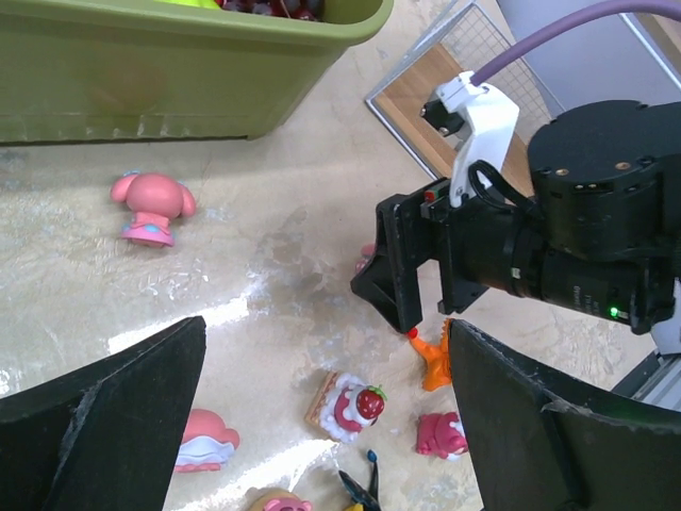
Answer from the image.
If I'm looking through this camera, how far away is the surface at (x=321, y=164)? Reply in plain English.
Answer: The surface at (x=321, y=164) appears at a camera distance of 432 millimeters.
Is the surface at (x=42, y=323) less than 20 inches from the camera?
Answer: Yes.
